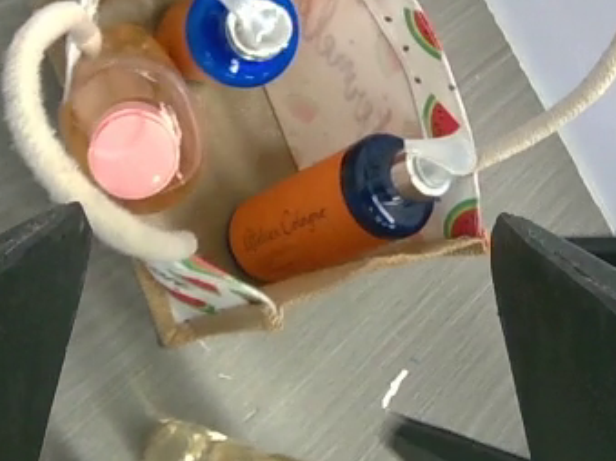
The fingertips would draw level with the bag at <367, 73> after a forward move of 21 cm.
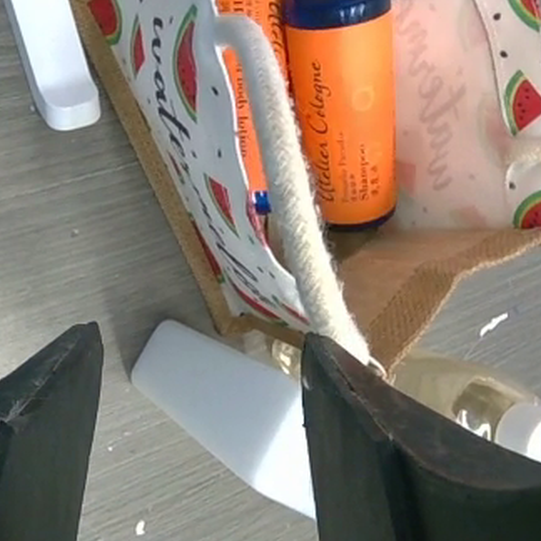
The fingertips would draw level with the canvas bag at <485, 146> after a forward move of 18 cm.
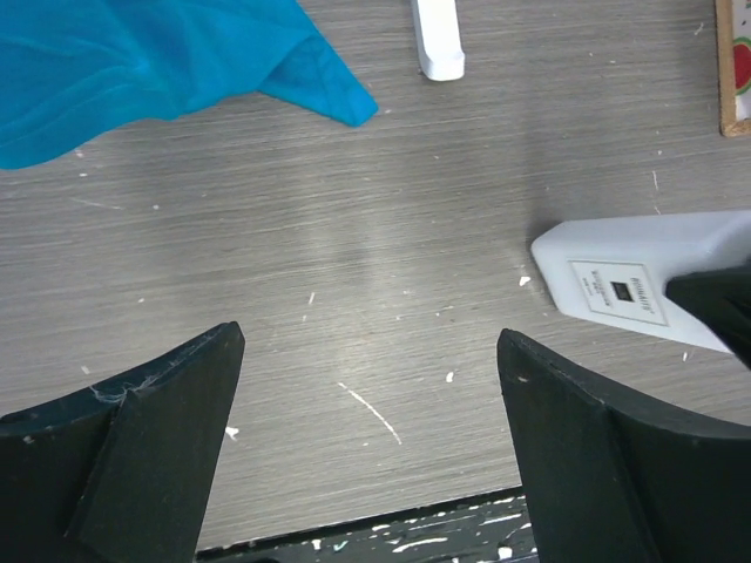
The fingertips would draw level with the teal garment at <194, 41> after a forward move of 22 cm.
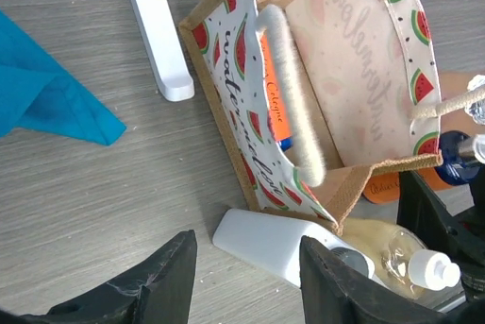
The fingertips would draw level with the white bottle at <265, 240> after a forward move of 8 cm.
